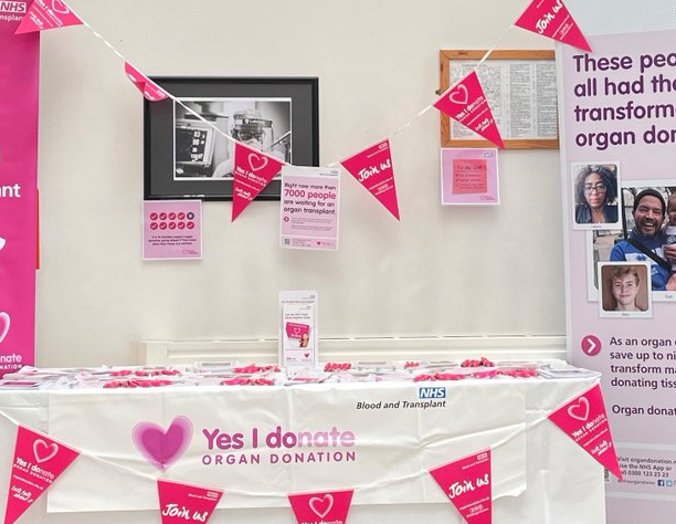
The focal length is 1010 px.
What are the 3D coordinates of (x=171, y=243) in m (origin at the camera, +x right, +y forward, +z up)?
(-0.58, 3.47, 0.06)

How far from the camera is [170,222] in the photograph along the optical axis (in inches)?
137

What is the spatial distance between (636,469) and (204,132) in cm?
183

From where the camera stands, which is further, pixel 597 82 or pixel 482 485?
pixel 597 82

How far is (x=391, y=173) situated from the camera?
3.44 m

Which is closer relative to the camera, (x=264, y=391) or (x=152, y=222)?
(x=264, y=391)

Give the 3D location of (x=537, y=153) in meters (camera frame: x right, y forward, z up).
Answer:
(0.71, 3.67, 0.39)

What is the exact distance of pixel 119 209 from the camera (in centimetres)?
346

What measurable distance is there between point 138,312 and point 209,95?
0.80 meters

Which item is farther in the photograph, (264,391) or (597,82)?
(597,82)

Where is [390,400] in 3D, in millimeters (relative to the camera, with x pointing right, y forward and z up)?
(146, 2909, -392)

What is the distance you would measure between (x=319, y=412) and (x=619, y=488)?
46.2 inches

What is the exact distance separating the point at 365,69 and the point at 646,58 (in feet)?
3.08

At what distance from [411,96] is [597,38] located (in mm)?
649

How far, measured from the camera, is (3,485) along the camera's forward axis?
278cm

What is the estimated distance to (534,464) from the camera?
300cm

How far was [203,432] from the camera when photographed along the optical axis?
112 inches

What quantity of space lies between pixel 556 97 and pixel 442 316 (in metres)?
0.88

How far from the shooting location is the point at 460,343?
3.52 m

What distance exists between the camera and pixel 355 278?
359 centimetres

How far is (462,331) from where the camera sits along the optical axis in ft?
12.0
